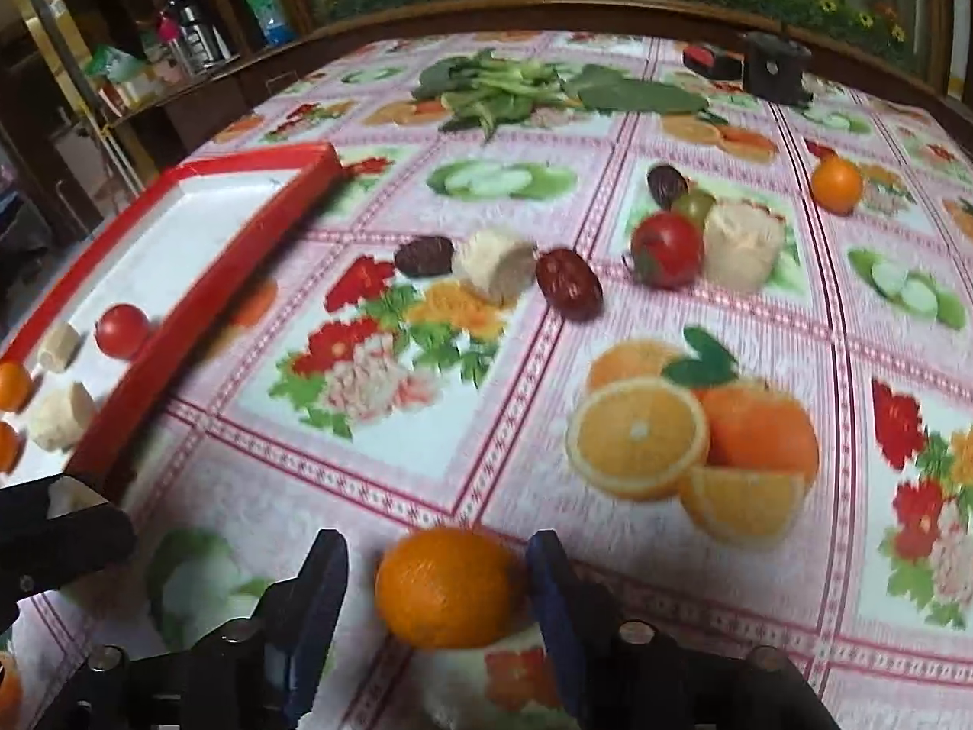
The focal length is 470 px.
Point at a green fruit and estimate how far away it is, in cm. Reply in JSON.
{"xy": [691, 205], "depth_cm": 16.7}
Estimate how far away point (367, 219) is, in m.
0.241
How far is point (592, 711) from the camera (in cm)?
6.5
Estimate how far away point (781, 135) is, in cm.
22.5
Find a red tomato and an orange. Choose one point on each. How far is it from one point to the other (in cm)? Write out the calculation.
Red tomato: pixel (665, 243), depth ≈ 14.9 cm
Orange: pixel (445, 585), depth ≈ 9.8 cm
Offset in the image plane ≈ 13.1 cm
Depth offset = 14.9 - 9.8 = 5.1 cm
Total distance = sqrt(offset in the image plane^2 + depth offset^2) = sqrt(13.1^2 + 5.1^2) = 14.1 cm
